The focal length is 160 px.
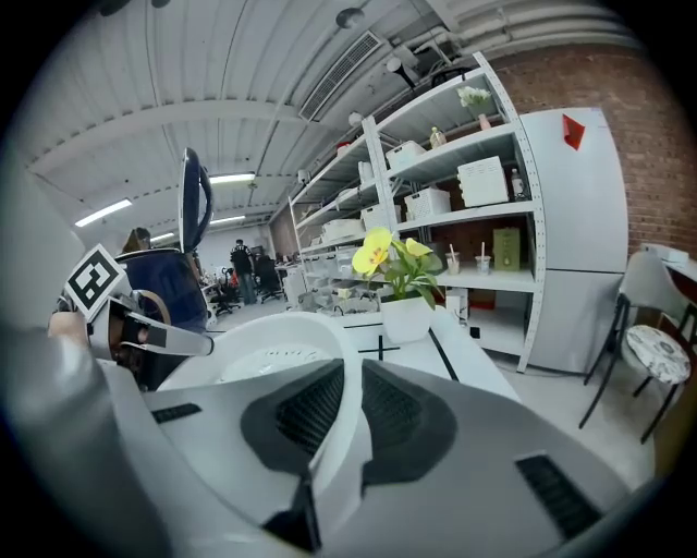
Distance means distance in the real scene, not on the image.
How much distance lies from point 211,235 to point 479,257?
6.691 meters

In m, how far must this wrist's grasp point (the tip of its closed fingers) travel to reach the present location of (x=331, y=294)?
1.922

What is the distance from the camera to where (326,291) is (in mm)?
2077

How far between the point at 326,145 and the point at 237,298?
4135 mm

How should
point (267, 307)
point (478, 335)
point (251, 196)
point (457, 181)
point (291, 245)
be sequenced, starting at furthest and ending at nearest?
point (291, 245), point (251, 196), point (267, 307), point (457, 181), point (478, 335)

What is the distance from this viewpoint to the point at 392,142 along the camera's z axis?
1.218 meters

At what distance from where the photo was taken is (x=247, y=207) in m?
4.242

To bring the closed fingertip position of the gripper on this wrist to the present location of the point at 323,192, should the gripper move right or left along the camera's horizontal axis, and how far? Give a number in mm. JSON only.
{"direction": "left", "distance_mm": 448}

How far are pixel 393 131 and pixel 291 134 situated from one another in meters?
1.826

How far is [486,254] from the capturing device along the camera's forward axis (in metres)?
1.196

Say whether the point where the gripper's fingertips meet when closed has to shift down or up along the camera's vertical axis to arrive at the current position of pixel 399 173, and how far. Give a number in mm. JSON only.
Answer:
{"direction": "up", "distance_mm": 828}

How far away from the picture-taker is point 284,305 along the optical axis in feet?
10.125

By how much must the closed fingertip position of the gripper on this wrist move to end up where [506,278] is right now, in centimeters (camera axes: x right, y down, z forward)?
(89.0, -6.0, 64.2)

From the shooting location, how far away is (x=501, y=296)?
44.15 inches

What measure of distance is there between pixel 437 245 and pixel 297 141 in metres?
2.715

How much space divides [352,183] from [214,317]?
3.488 metres

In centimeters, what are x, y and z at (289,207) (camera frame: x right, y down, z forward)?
(-177.5, -195.8, 408.3)

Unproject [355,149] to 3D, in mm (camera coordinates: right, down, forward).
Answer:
(10, -1173, 1259)

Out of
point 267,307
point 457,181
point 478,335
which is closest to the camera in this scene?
point 478,335

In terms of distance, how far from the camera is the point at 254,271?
3.864 metres

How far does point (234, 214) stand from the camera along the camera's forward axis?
13.308 ft

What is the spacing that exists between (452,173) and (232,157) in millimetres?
3095

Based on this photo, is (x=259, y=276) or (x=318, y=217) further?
(x=259, y=276)

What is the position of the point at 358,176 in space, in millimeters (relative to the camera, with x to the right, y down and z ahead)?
(56, -1333, 1908)

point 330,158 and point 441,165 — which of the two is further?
point 330,158

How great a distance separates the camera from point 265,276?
387.9 cm
